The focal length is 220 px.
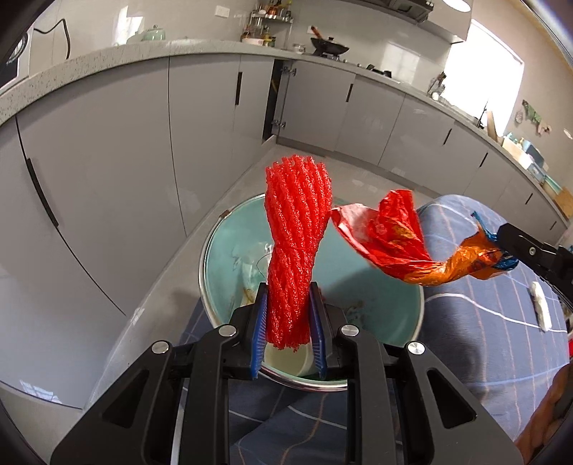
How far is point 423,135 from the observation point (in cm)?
130.7

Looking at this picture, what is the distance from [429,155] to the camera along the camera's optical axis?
54.69 inches

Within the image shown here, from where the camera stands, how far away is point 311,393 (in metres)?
0.21

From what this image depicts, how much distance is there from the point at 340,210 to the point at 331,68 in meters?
1.58

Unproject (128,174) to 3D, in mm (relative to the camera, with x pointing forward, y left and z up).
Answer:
(414, 378, 147)

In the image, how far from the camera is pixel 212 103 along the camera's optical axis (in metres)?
0.63

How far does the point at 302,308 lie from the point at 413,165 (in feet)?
5.98

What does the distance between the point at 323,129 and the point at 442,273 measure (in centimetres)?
166.2

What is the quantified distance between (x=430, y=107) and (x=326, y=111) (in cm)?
79.3

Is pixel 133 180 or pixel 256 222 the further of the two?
pixel 133 180

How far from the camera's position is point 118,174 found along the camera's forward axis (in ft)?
1.25

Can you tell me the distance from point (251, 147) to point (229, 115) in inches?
15.18

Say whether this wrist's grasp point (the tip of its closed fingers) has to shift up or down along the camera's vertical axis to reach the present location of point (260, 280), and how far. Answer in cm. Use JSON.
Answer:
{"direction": "down", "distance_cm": 2.3}

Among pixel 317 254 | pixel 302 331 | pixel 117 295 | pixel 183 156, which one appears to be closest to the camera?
pixel 302 331

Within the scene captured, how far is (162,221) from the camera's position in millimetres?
631

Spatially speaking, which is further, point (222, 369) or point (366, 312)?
point (366, 312)

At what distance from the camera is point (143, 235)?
21.78 inches

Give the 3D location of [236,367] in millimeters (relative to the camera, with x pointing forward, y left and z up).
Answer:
(61, 16, -43)

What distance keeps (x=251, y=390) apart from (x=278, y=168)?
0.33 meters

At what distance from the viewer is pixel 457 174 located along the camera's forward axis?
1.39 meters

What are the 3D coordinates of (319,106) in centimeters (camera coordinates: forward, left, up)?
(141.8, -24.3, 94.5)

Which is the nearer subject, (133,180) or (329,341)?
(329,341)

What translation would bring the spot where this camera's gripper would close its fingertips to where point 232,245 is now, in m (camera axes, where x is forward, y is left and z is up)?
(0.113, 0.061, 0.023)

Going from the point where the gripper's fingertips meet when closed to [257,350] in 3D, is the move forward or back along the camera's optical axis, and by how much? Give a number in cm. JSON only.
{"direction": "back", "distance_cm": 6.0}

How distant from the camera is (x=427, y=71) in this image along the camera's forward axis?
1296 millimetres

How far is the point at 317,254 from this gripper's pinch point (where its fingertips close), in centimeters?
20.8

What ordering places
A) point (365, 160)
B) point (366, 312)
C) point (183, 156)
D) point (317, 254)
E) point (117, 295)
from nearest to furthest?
point (366, 312), point (317, 254), point (117, 295), point (183, 156), point (365, 160)
